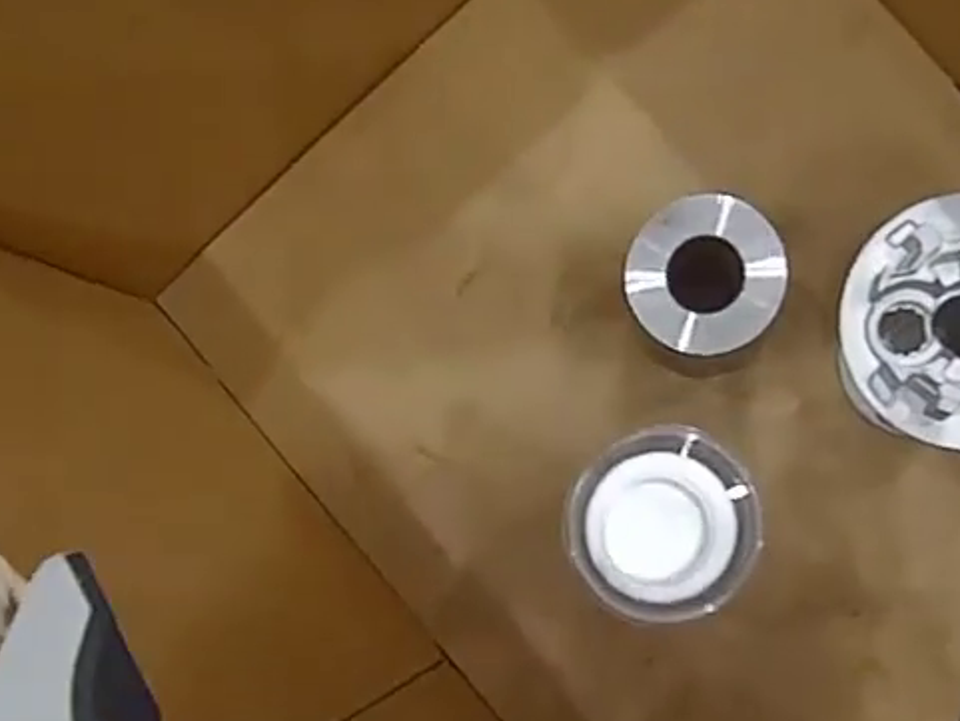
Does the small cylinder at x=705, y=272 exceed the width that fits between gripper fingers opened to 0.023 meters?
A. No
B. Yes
B. Yes
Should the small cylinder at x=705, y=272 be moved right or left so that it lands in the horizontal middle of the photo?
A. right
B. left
B. left
